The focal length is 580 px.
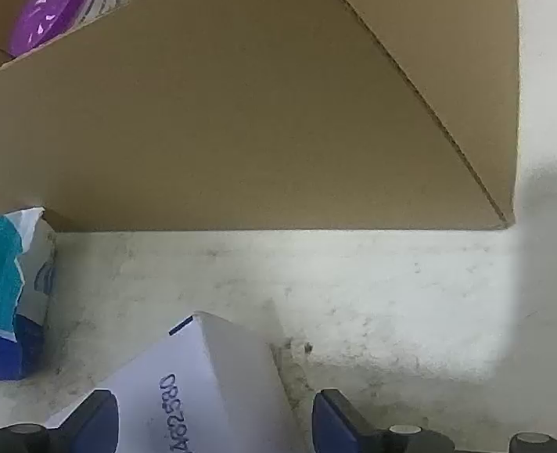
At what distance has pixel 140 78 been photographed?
0.413ft

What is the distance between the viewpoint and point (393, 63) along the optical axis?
10.3 cm

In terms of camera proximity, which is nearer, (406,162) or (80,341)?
(406,162)

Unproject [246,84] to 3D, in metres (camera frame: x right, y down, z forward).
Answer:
(-0.006, -0.029, 0.119)

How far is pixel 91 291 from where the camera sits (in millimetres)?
253

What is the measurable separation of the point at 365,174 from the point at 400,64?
0.044 m

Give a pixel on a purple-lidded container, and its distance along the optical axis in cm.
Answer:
[53, 12], 28.3 cm

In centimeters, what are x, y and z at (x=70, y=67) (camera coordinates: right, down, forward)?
(-4.7, -3.7, 12.6)

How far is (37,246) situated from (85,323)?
42 millimetres

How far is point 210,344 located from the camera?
0.447 feet

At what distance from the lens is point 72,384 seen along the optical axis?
23.8 centimetres

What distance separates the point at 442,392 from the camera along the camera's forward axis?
146mm

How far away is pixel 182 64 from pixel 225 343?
0.220 ft

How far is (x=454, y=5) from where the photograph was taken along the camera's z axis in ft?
0.420

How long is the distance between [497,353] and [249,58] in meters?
0.094

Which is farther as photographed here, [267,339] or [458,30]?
[267,339]

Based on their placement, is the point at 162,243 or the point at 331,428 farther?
the point at 162,243

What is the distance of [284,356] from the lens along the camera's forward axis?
0.178 m
